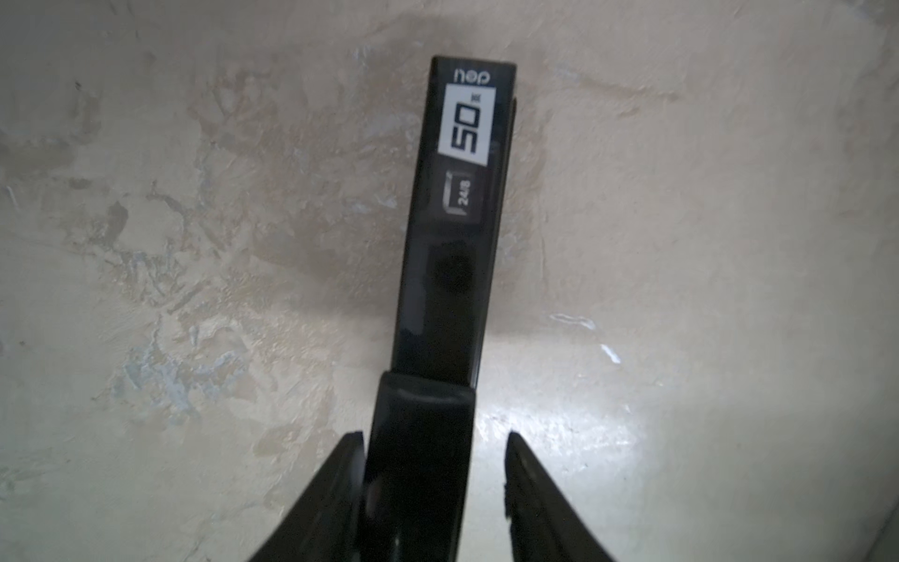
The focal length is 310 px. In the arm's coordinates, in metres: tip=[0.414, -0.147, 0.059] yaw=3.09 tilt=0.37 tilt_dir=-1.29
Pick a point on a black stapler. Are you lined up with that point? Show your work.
Black stapler: at (452, 244)
Spot straight below the gripper: (428, 453)
Gap right in the image ≈ 0.006 m
Gap up in the image ≈ 0.058 m
Image right, in the arm's axes = (cos(yaw), sin(yaw)) = (cos(3.09), sin(3.09)) = (-0.999, 0.052)
Image up, in the arm's axes = (-sin(yaw), cos(yaw)) = (-0.052, -0.999)
Move = gap right * image right + gap up * image up = 0.006 * (-0.999, 0.052) + 0.058 * (-0.052, -0.999) = (-0.009, -0.058) m
Goal = tip + move = (0.414, -0.147) + (-0.009, -0.058) = (0.405, -0.205) m
Distance to move = sqrt((-0.009)^2 + (-0.058)^2) = 0.059 m
Lined up (within 0.02 m)? 0.059 >= 0.02, so no
